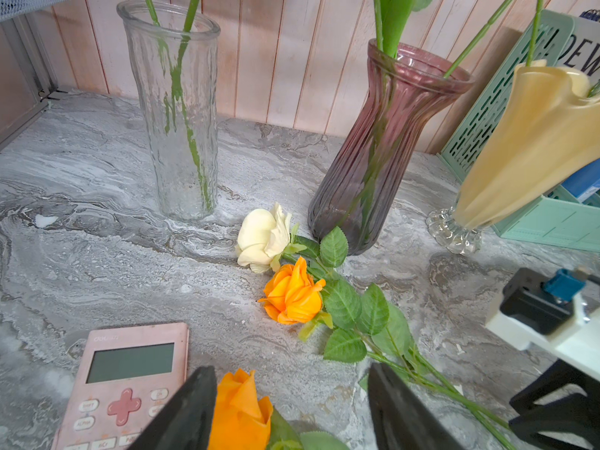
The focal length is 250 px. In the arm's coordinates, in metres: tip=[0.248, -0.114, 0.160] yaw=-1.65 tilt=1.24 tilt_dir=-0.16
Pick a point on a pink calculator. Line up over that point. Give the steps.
Pink calculator: pixel (131, 369)
Where the gripper would land: (260, 420)
Offset right in the image ≈ -0.100 m
Offset up in the image ≈ 0.034 m
Image right, in the arm's axes = (cos(yaw), sin(yaw)) = (cos(-1.65), sin(-1.65)) = (-0.079, -0.997)
Image up, in the arm's axes = (-sin(yaw), cos(yaw)) = (0.997, -0.079)
Move = offset right × image right + offset up × image up = -0.100 × (-0.079, -0.997) + 0.034 × (0.997, -0.079) = (0.042, 0.097) m
New position = tip + move = (0.248, -0.114) + (0.042, 0.097) = (0.290, -0.017) m
Distance to move = √(0.042² + 0.097²) = 0.106 m
Lined up before moving (within 0.02 m)? 0.106 ≥ 0.02, so no
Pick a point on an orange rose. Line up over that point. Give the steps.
Orange rose: pixel (294, 302)
Where the gripper would land: (260, 420)
Offset right in the image ≈ 0.025 m
Offset up in the image ≈ 0.082 m
Image right, in the arm's axes = (cos(yaw), sin(yaw)) = (cos(-1.65), sin(-1.65)) = (-0.079, -0.997)
Image up, in the arm's axes = (-sin(yaw), cos(yaw)) = (0.997, -0.079)
Move = offset right × image right + offset up × image up = 0.025 × (-0.079, -0.997) + 0.082 × (0.997, -0.079) = (0.080, -0.031) m
New position = tip + move = (0.248, -0.114) + (0.080, -0.031) = (0.328, -0.145) m
Distance to move = √(0.080² + (-0.031)²) = 0.086 m
Lined up before moving (within 0.02 m)? 0.086 ≥ 0.02, so no
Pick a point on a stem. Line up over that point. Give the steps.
Stem: pixel (536, 24)
Where the gripper would land: (260, 420)
Offset right in the image ≈ 0.238 m
Offset up in the image ≈ 0.293 m
Image right, in the arm's axes = (cos(yaw), sin(yaw)) = (cos(-1.65), sin(-1.65)) = (-0.079, -0.997)
Image up, in the arm's axes = (-sin(yaw), cos(yaw)) = (0.997, -0.079)
Move = offset right × image right + offset up × image up = 0.238 × (-0.079, -0.997) + 0.293 × (0.997, -0.079) = (0.273, -0.260) m
New position = tip + move = (0.248, -0.114) + (0.273, -0.260) = (0.521, -0.374) m
Distance to move = √(0.273² + (-0.260)²) = 0.377 m
Lined up before moving (within 0.02 m)? 0.377 ≥ 0.02, so no
